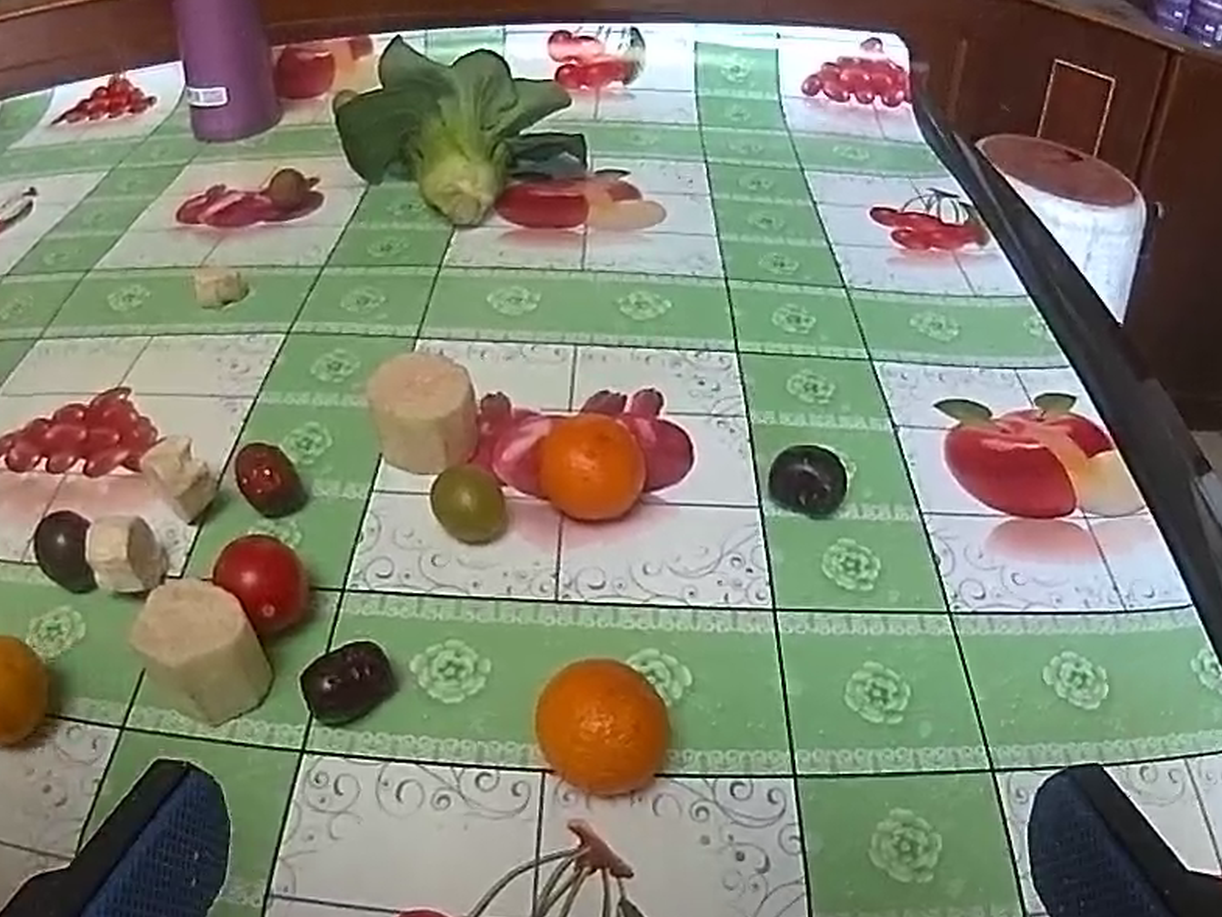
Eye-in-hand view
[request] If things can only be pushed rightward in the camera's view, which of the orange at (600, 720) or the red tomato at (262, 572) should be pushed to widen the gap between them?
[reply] the orange
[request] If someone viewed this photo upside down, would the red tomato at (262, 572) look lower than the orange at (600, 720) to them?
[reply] yes
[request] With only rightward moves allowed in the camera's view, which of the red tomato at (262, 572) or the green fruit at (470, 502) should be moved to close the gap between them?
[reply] the red tomato
